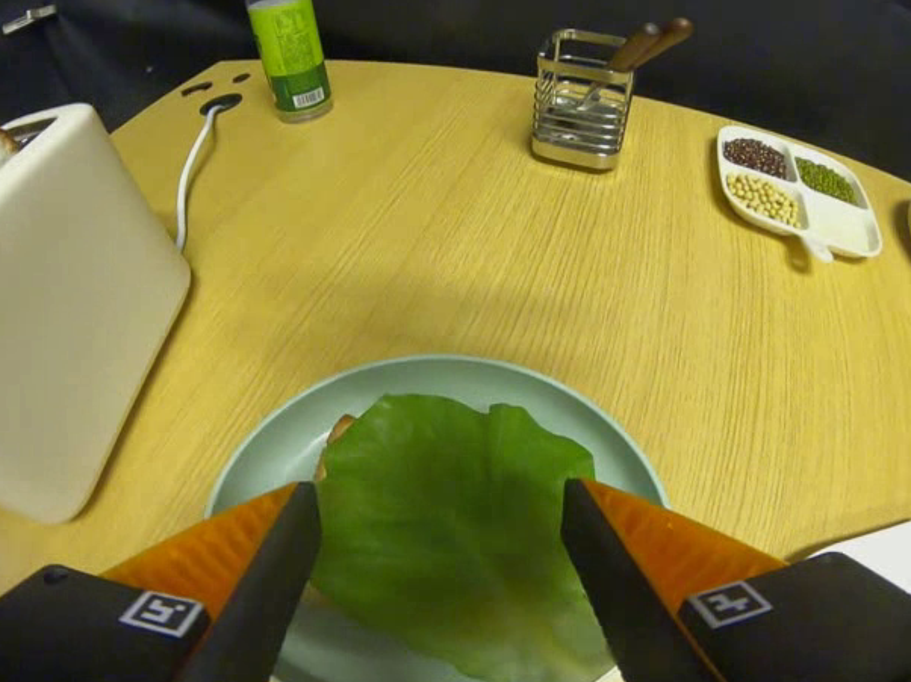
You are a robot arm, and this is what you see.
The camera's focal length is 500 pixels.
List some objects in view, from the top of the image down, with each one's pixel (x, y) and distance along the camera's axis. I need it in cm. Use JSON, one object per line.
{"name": "metal wire basket", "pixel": [581, 106], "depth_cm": 34.6}
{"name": "white divided dish", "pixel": [833, 227], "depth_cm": 31.1}

